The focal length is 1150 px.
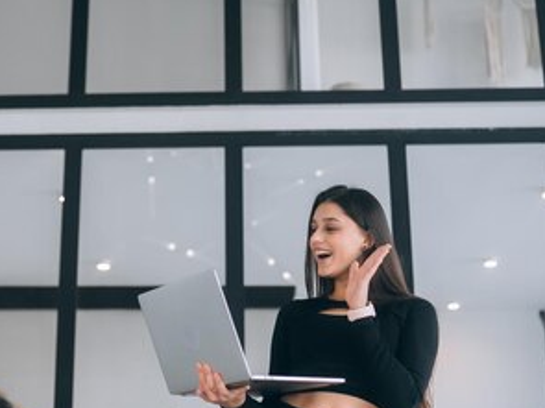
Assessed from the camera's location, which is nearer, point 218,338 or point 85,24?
point 218,338

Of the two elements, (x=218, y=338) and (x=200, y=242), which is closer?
(x=218, y=338)

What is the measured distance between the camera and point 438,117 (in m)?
3.66

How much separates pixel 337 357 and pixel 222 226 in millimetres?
1257

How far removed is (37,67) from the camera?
12.3 ft

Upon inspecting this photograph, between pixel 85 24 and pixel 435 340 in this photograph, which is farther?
pixel 85 24

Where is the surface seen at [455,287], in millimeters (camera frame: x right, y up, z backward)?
(545, -248, -3511)

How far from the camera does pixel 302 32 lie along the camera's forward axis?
3756mm

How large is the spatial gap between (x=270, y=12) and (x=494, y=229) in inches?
39.6

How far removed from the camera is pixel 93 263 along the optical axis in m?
3.54

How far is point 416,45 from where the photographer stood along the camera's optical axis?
375 cm

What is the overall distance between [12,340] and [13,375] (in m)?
0.11

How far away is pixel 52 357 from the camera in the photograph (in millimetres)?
3463

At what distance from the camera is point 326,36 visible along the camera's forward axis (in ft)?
12.3

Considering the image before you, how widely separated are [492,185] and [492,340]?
1.61 feet

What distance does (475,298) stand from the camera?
3497mm

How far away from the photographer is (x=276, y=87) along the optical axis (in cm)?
370

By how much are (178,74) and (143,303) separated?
59.1 inches

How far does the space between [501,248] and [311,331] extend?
1.27m

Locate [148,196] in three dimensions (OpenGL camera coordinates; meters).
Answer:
(-0.39, 0.02, -3.61)

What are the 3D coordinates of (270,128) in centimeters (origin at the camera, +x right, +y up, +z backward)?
(-1, 24, -364)
